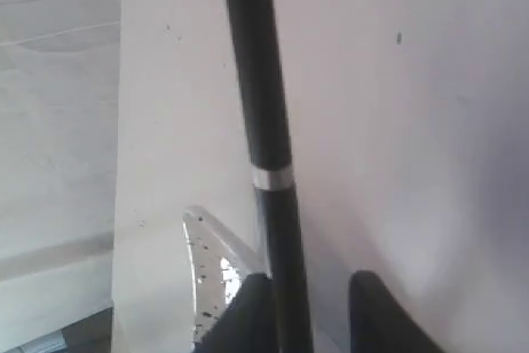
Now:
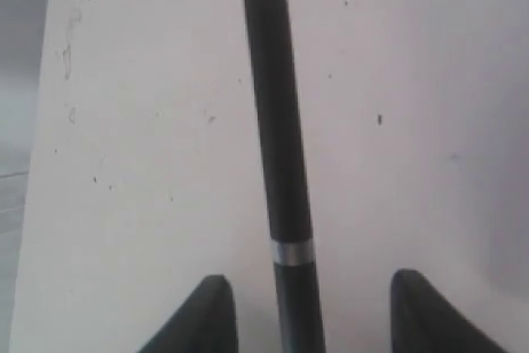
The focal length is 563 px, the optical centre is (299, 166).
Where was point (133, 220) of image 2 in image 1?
[194, 71]
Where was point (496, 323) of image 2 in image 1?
[469, 266]
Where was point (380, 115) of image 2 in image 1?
[400, 33]
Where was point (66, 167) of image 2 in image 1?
[145, 3]
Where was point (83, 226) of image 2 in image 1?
[158, 63]
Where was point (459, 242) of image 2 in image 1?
[450, 183]
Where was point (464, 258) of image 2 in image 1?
[452, 199]
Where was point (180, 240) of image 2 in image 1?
[229, 101]
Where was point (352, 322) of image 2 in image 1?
[355, 221]
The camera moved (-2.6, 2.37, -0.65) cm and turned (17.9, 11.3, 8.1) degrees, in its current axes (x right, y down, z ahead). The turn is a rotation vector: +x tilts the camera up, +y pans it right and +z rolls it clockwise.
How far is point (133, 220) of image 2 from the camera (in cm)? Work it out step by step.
In image 1: (194, 71)
Lens distortion: small
With the camera's turn undone = (194, 71) rotated by (-17.9, -11.3, -8.1) degrees = (72, 273)
Shift in x = 72 − 133 = -61 px
Pixels from centre = 72 − 299 = -227 px
Depth = (focal length × move right − pixels from centre × move ahead) ÷ shift = (563 × (-2.6) − (-227) × (-0.65)) ÷ (-61) = (-1463.8 − 147.55) ÷ (-61) = -1611.35 ÷ (-61) = 26.4 cm
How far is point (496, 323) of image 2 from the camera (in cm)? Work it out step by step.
In image 1: (469, 266)
Lens distortion: small
With the camera's turn undone = (469, 266) rotated by (-17.9, -11.3, -8.1) degrees = (390, 436)
Shift in y = 436 − 323 = 113 px
Pixels from centre = 436 − 166 = 270 px
Depth = (focal length × move down − pixels from centre × move ahead) ÷ shift = (563 × 2.37 − 270 × (-0.65)) ÷ 113 = (1334.31 − (-175.5)) ÷ 113 = 1509.81 ÷ 113 = 13.4 cm
